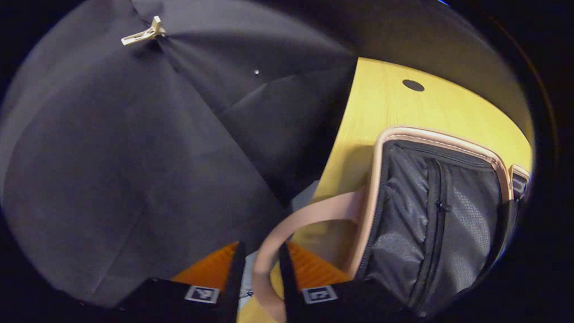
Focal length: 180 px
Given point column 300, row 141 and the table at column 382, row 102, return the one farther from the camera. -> point column 300, row 141
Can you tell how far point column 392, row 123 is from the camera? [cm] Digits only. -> 22.7
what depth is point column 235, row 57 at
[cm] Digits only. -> 34.6
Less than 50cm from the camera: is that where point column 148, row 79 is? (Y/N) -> Y.
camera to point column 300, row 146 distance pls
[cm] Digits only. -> 56.4
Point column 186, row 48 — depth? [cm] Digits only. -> 26.9
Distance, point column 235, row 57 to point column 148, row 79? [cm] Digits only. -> 20.5
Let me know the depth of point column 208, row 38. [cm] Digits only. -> 27.7
